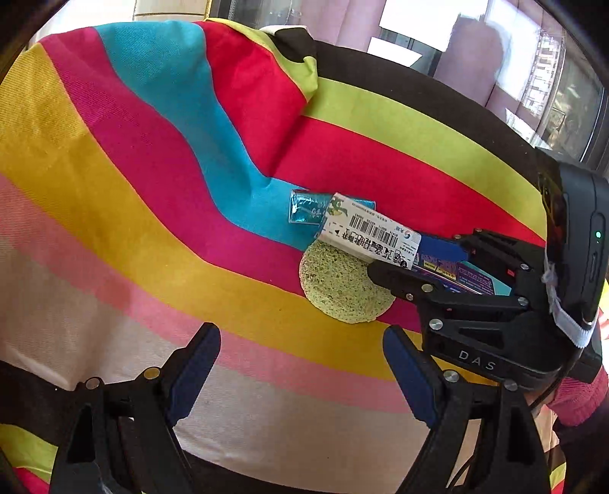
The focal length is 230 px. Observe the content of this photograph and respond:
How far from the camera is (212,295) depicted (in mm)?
152

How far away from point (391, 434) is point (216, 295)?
150 millimetres

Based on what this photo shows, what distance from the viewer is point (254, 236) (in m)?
0.191

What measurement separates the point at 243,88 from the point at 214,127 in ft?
0.119

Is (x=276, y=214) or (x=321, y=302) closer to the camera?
(x=321, y=302)

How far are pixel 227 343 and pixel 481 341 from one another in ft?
0.468

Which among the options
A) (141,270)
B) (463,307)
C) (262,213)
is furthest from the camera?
(262,213)

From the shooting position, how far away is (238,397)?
114 millimetres

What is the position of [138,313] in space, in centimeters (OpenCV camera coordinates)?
(-10.7, 3.4, 12.5)

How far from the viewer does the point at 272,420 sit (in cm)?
11.0

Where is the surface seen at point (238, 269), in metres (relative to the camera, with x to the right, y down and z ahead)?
(-0.046, 0.005, 0.169)

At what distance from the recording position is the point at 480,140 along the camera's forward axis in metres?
0.138

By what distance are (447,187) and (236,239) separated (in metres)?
0.190

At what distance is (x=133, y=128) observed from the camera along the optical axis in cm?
7.3

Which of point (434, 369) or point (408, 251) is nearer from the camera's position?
point (434, 369)

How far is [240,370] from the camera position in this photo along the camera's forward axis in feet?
0.410

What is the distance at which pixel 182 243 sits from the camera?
15.1 cm

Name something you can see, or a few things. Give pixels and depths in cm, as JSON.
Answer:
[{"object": "striped cloth", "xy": [152, 171], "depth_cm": 9.8}, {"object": "flat blue-and-purple box", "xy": [475, 276], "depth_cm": 18.5}, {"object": "round green sponge", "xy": [334, 289], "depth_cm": 16.1}]
